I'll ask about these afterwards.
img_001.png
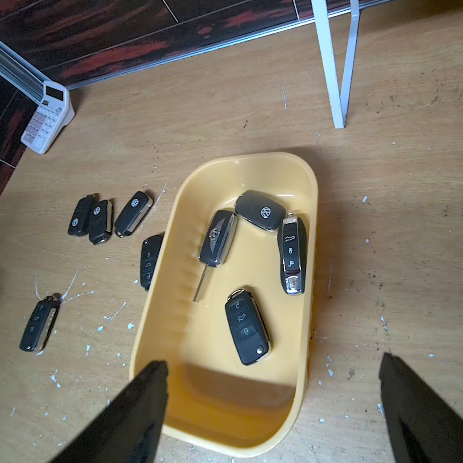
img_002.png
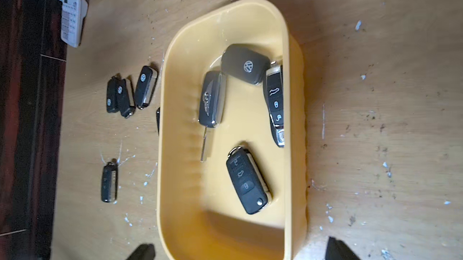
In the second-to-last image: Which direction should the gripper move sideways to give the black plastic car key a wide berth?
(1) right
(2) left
(1)

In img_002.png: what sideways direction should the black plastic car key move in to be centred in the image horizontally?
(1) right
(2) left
(1)

